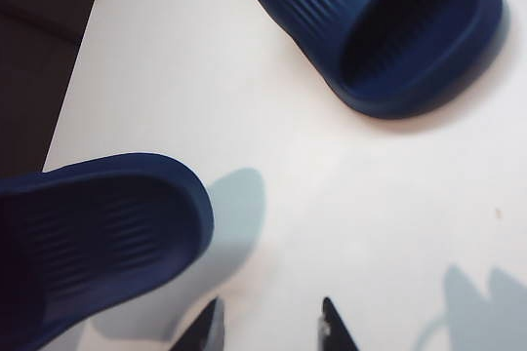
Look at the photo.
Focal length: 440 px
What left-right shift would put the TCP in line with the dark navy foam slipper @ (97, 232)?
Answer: left 11.7 cm
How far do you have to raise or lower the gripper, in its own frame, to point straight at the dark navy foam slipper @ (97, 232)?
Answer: down 9.9 cm
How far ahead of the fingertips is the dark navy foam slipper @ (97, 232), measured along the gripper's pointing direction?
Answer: ~12.1 cm
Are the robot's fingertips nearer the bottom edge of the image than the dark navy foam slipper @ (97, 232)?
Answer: yes
